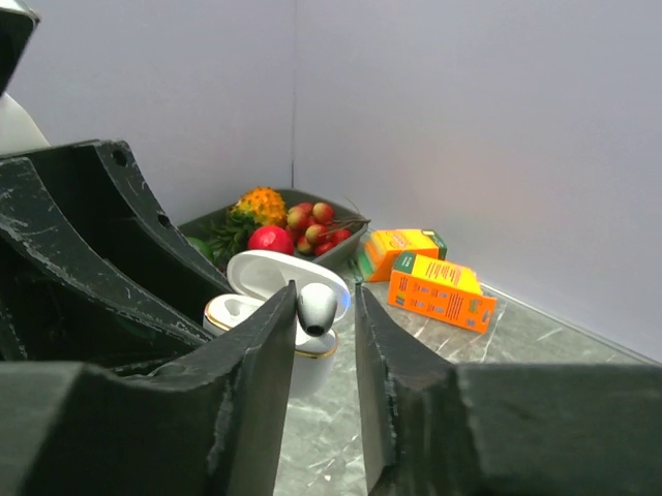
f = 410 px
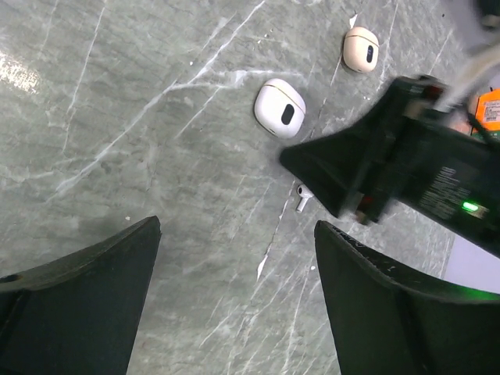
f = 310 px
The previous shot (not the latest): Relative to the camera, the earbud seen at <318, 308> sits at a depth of 0.132 m.
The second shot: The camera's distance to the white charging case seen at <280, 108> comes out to 0.269 m.
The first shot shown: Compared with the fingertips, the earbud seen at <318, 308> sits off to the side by 0.001 m left.
